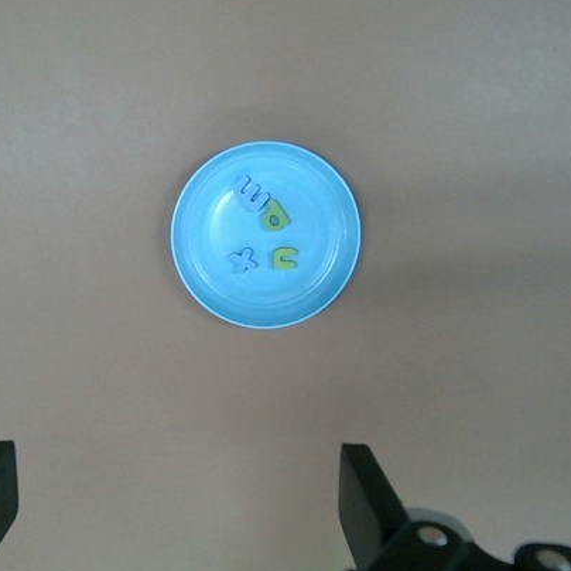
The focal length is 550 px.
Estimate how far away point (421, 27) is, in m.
0.557
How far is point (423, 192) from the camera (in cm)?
58.9
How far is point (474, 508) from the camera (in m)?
0.655
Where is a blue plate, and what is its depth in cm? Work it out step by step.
Position in the image: (266, 229)
Endpoints: (171, 235), (359, 235)
Span in pixels = 359 - 171 = 188 px
True span ≈ 19.9 cm
Distance = focal length × true span / span in pixels = 550 × 19.9 / 188 = 58.2 cm
